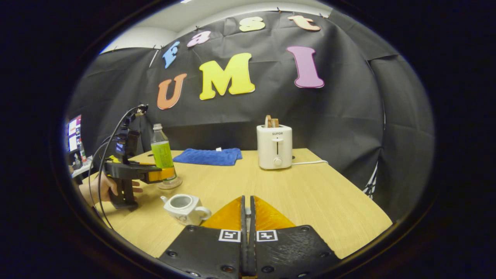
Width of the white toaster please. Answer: 12.8 centimeters.
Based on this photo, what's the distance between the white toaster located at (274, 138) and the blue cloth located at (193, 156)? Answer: 42.4 centimeters.
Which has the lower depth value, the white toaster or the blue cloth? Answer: The white toaster.
